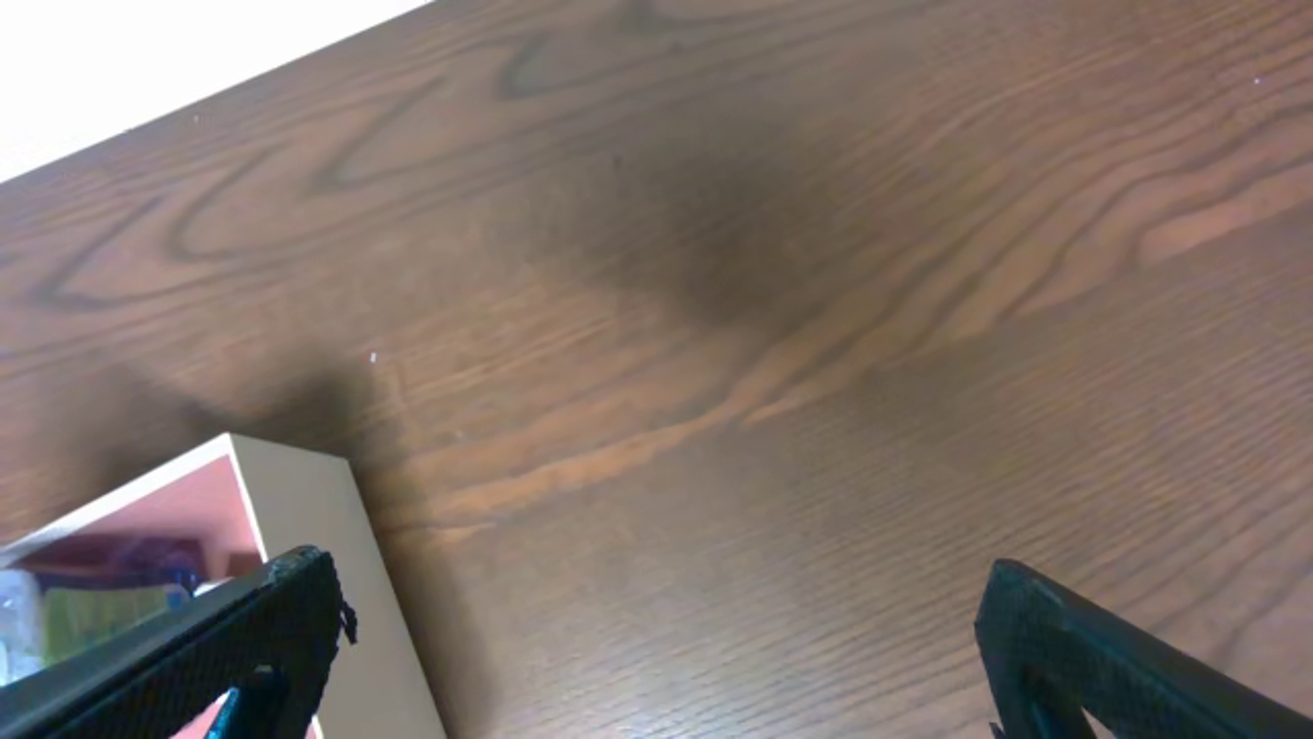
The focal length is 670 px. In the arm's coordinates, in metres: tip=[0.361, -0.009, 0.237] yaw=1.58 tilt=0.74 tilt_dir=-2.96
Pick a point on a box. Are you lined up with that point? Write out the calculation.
Box: at (253, 495)
Where the gripper would land if lowered vertically: (727, 584)
Offset right in the picture ≈ -0.194 m
Offset up in the picture ≈ 0.034 m
Picture right, in the arm's axes = (cos(yaw), sin(yaw)) = (cos(1.58), sin(1.58)) = (-0.009, 1.000)
Picture up, in the arm's axes = (-sin(yaw), cos(yaw)) = (-1.000, -0.009)
Move = offset right × picture right + offset up × picture up = -0.194 × (-0.009, 1.000) + 0.034 × (-1.000, -0.009) = (-0.032, -0.194) m
Target = tip + move = (0.361, -0.009) + (-0.032, -0.194) = (0.329, -0.203) m
Distance to move = √((-0.032)² + (-0.194)²) = 0.197 m
Lined up (within 0.02 m)? 0.197 ≥ 0.02, so no
